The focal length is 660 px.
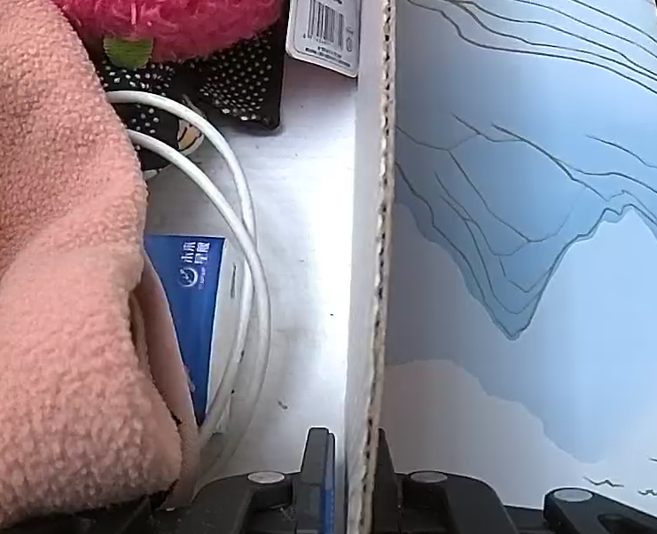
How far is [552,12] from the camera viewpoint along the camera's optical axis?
23.4 centimetres

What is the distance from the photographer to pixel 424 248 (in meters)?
0.191

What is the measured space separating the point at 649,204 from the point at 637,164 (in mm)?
16

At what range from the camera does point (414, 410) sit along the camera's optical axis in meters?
0.172

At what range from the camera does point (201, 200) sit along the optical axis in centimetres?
19.0

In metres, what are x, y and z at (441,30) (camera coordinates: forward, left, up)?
(0.225, -0.040, 0.087)

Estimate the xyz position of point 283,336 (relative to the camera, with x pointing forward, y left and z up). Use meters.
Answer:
(0.179, 0.013, -0.019)

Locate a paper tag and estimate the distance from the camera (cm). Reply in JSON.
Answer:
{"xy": [324, 1], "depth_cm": 18.3}

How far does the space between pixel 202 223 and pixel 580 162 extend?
126 mm

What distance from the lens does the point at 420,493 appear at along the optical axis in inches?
3.73

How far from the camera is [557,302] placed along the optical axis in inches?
7.37

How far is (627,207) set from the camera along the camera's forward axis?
0.202 m

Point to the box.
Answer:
(373, 227)

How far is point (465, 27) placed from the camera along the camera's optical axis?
0.746 feet

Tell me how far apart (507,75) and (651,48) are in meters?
0.071

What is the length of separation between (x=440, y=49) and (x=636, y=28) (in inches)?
3.56
